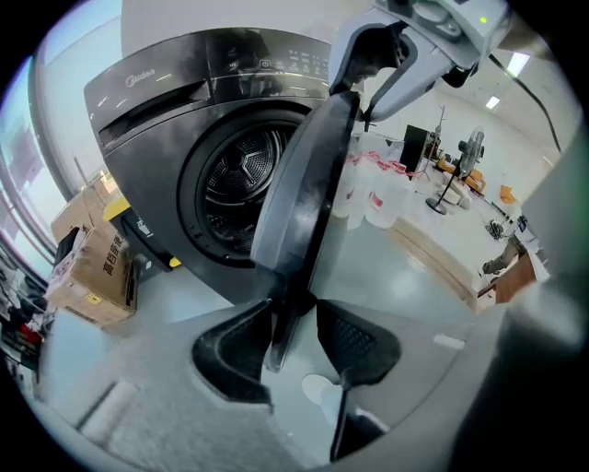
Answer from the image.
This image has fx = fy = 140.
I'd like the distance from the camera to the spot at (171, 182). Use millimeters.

190 mm

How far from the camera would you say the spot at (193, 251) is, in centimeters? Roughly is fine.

30 cm

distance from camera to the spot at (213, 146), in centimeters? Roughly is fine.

20 cm

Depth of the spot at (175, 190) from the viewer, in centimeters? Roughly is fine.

20 cm

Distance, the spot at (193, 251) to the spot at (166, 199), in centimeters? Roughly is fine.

15 cm

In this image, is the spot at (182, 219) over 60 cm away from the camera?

no

